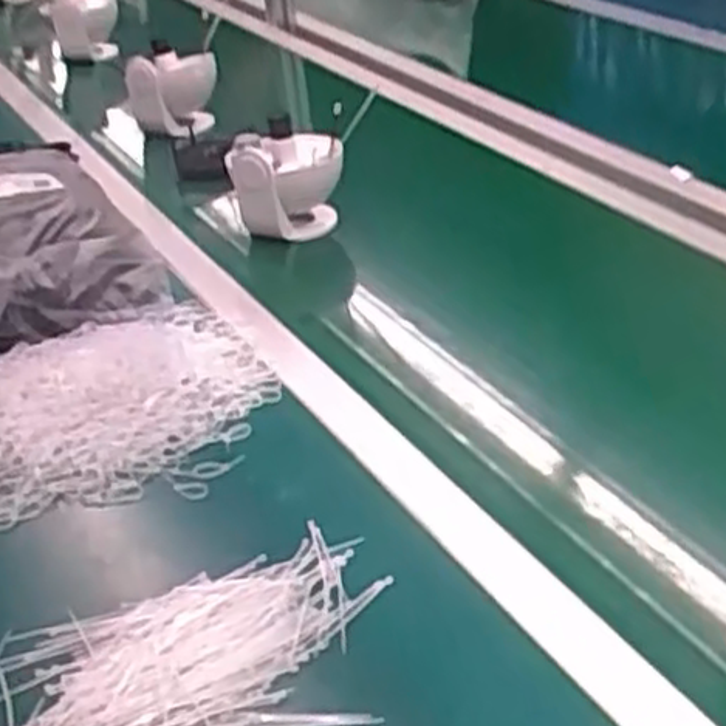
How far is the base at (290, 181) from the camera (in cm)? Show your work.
Edge pixels: (224, 162), (343, 162)
Real size ≈ 12.5 cm
Apparent size = 343 − 224 = 119 px
Focal length ≈ 1060 px
Depth = focal length × real size / apparent size = 1060 × 12.5 / 119 = 111.3 cm
